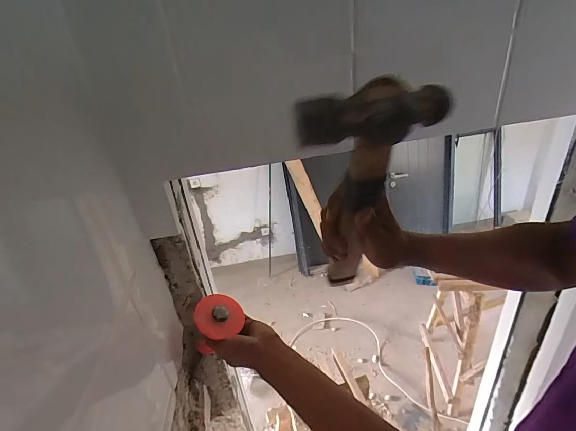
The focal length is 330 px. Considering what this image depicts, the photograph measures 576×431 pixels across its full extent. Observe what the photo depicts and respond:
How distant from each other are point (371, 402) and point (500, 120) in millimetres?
2333

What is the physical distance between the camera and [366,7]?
323 mm

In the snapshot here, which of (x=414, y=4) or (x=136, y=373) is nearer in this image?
(x=414, y=4)

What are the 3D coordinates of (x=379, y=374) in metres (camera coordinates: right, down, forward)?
(0.677, 1.184, 2.447)

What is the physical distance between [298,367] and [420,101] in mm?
360

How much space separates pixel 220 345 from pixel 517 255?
1.324ft

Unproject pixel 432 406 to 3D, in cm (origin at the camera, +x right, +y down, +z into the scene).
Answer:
(87.9, 116.2, 200.4)

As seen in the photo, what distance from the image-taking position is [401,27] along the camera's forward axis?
0.40 m

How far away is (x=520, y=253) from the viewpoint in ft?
1.30

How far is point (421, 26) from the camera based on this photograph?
0.42 metres

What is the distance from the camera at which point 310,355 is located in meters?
2.72

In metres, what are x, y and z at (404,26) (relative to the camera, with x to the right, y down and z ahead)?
(0.142, -0.230, 0.399)

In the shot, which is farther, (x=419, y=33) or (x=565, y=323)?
(x=565, y=323)

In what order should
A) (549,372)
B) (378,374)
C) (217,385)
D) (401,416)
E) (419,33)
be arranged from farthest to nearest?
(378,374) > (401,416) > (549,372) > (217,385) > (419,33)

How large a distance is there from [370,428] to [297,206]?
2.61 metres

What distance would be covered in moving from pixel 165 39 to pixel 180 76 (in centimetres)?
4.1

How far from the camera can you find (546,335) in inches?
29.08

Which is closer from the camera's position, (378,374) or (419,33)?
(419,33)

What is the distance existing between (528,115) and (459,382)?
2.09m

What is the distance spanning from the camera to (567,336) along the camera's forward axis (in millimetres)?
693

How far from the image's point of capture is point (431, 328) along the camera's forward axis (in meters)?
2.52

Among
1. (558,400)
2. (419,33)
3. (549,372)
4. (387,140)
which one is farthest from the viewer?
(549,372)

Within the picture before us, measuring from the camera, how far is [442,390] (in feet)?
7.21
